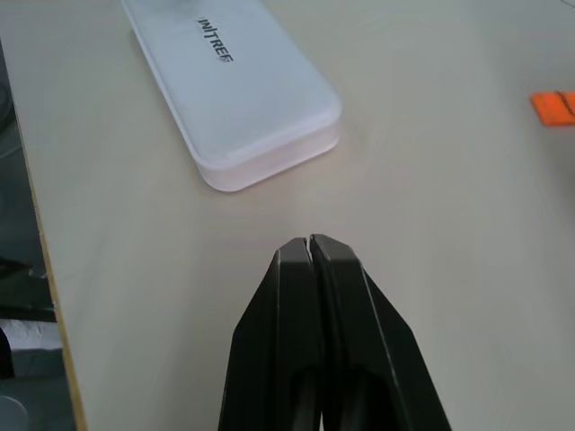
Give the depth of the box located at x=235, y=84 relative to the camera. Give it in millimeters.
161mm

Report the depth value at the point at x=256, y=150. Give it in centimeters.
14.5cm

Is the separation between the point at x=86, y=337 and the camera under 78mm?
no

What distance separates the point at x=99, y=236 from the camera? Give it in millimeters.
158mm

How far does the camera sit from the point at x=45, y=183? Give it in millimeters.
176mm

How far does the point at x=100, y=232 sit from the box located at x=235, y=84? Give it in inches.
3.6in

